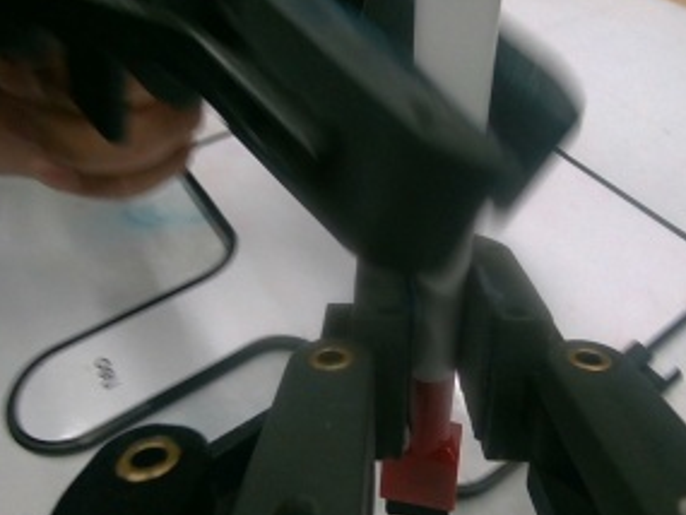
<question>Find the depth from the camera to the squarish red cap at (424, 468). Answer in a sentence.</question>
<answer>I'd estimate 9.4 centimetres.</answer>
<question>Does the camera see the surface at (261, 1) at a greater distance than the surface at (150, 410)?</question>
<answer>No.</answer>
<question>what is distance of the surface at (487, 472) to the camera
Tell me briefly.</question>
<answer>Roughly 15.2 centimetres from the viewpoint.</answer>
